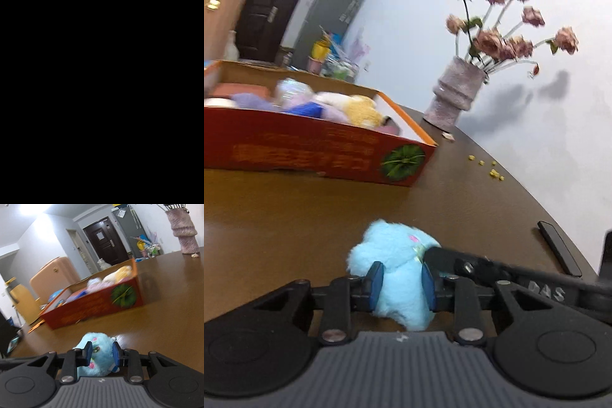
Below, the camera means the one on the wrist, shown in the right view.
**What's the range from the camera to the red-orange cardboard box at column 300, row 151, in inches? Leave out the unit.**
8.4

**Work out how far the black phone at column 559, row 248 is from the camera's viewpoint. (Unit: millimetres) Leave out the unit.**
419

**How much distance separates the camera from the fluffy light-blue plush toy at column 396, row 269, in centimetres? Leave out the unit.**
14.1

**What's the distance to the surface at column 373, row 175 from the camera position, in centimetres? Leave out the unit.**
28.4

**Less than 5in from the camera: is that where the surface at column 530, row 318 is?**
yes

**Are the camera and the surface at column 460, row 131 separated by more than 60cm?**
yes

